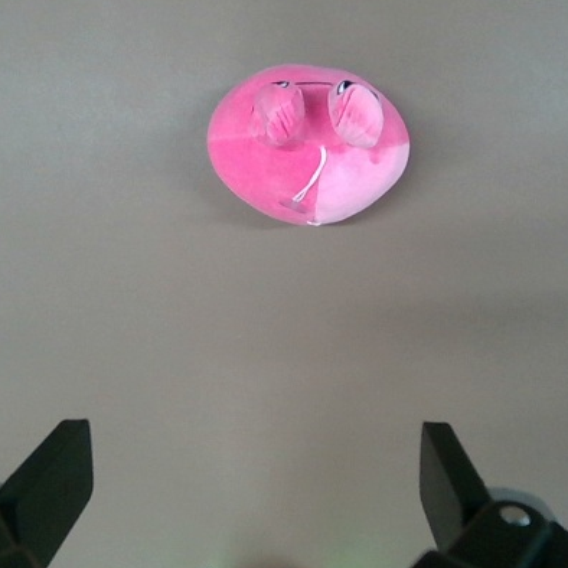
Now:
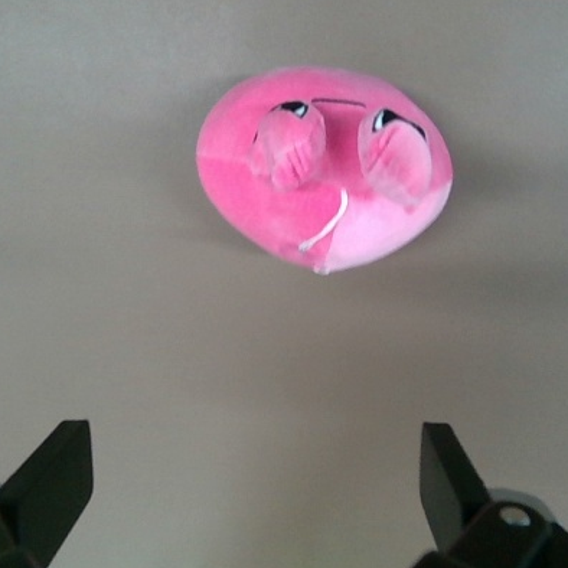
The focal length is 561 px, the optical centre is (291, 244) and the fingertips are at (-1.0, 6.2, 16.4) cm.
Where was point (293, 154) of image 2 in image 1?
[280, 112]
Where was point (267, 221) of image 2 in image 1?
[266, 181]
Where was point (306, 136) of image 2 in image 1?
[289, 99]
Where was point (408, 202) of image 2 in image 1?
[369, 145]
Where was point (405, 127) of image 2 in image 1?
[361, 88]
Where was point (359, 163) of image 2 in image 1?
[331, 121]
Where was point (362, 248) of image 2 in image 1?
[343, 197]
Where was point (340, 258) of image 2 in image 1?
[327, 208]
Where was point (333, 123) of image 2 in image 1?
[309, 97]
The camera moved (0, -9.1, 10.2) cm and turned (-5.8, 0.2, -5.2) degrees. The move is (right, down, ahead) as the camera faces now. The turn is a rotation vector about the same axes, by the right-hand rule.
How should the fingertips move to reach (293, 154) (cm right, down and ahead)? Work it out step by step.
In image 1: (280, 112)
Lens distortion: small
Without the rotation = (280, 112) rotated by (5.8, -0.2, 5.2) degrees = (293, 50)
Shift in y = 50 - 154 = -104 px
Pixels from centre = 50 - 244 = -194 px
Depth = (focal length * move down - pixels from centre * move ahead) / shift = (561 * (-9.1) - (-194) * 10.2) / (-104) = (-5105.1 - (-1978.8)) / (-104) = -3126.3 / (-104) = 30.1 cm
Right of the camera = (x - centre x) * depth / focal length = (293 - 291) * 30.1 / 561 = 0.1 cm
Down from the camera = (y - centre y) * depth / focal length = (154 - 244) * 30.1 / 561 = -4.8 cm
From the fingertips = (right, down, depth) - fingertips = (0.1, -4.8, 30.1) - (-1.0, 6.2, 16.4) = (1.1, -11.0, 13.7) cm
Between the fingers? no
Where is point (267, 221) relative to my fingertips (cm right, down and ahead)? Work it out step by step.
In image 1: (266, 181)
Lens distortion: small
Without the rotation = (266, 181) rotated by (5.8, -0.2, 5.2) degrees = (272, 121)
Shift in y = 121 - 221 = -100 px
Pixels from centre = 121 - 244 = -123 px
Depth = (focal length * move down - pixels from centre * move ahead) / shift = (561 * (-9.1) - (-123) * 10.2) / (-100) = (-5105.1 - (-1254.6)) / (-100) = -3850.5 / (-100) = 38.5 cm
Right of the camera = (x - centre x) * depth / focal length = (267 - 291) * 38.5 / 561 = -1.6 cm
Down from the camera = (y - centre y) * depth / focal length = (221 - 244) * 38.5 / 561 = -1.6 cm
From the fingertips = (right, down, depth) - fingertips = (-1.6, -1.6, 38.5) - (-1.0, 6.2, 16.4) = (-0.6, -7.8, 22.1) cm
Between the fingers? no
